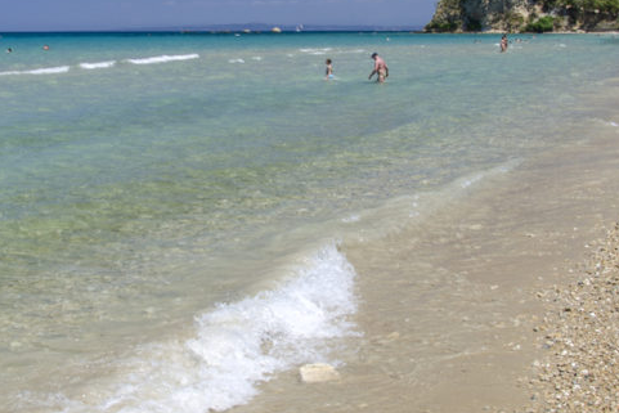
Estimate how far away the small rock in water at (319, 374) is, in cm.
535.5
